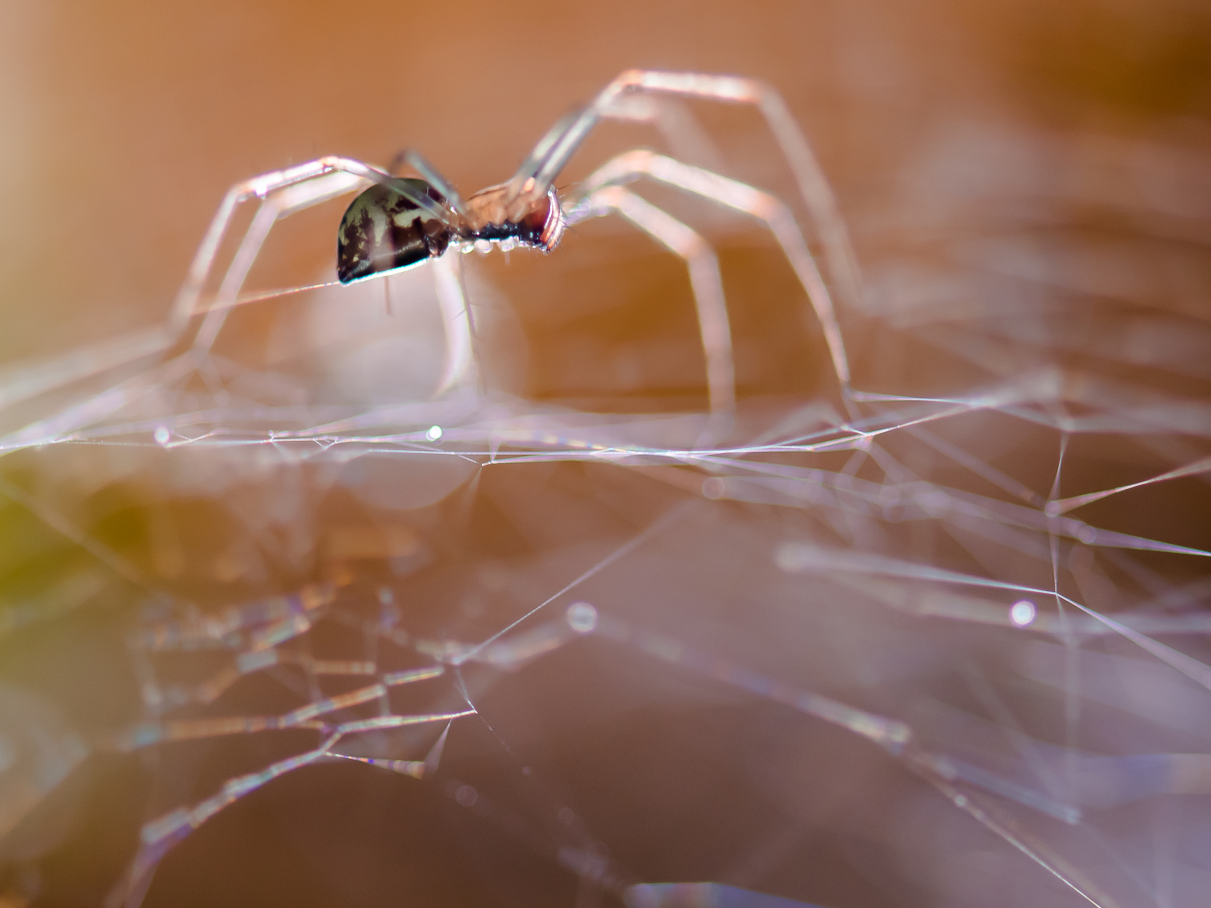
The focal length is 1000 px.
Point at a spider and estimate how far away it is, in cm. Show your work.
Position in the image: (549, 210)
Opposite edges: (208, 234), (829, 197)
Size in the image = sqrt((829 - 208)^2 + (234 - 197)^2) = 622 px
Physical size: about 1.2 cm
Depth = focal length * physical size / size in the image = 1000 * 1.2 / 622 = 1.9 cm
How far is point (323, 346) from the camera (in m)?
0.029
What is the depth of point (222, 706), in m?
0.014
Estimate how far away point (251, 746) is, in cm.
1.4
